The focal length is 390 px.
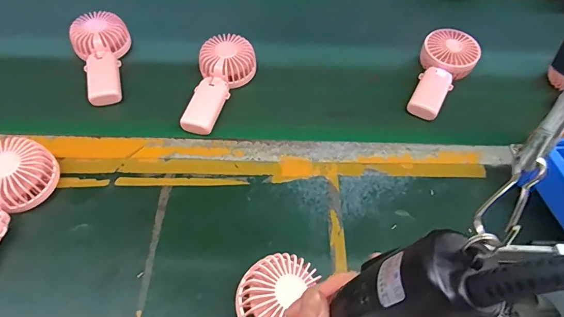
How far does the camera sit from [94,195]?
19.17 inches

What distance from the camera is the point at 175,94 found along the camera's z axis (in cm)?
59.3

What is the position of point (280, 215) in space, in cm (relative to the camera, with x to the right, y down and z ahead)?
(-0.2, 7.1, 48.1)

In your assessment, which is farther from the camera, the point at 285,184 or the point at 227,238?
the point at 285,184

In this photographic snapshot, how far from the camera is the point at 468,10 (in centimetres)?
75.9

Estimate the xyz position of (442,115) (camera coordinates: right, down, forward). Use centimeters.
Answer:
(24.5, -6.5, 59.2)

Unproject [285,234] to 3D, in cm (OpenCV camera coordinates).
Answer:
(0.4, 9.1, 46.6)

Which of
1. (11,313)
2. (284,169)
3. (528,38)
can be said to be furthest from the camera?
(528,38)

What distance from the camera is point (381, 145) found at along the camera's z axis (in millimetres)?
555

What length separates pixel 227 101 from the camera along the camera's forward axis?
58.9 cm

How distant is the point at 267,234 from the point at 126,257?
0.532 feet

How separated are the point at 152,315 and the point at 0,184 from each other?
0.233 metres

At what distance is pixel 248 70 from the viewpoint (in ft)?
1.997

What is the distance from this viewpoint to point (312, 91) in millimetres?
605

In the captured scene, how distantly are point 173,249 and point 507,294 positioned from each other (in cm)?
38.2

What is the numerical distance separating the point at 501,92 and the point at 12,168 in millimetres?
697

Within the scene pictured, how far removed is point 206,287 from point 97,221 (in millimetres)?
161

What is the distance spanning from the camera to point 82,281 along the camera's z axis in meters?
0.426

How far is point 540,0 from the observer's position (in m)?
0.769

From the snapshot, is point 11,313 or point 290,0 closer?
point 11,313

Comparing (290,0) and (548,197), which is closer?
(548,197)

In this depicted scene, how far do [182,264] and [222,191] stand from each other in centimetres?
10.3

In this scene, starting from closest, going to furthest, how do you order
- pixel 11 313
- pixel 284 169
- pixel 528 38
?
pixel 11 313 → pixel 284 169 → pixel 528 38
